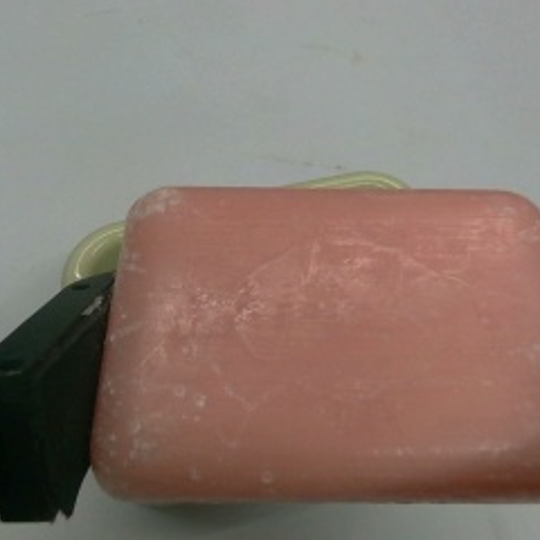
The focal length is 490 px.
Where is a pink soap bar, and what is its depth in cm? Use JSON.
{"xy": [343, 363], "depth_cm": 7.3}
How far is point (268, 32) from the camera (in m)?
0.249
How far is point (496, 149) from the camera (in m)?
0.226
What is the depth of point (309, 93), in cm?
23.3
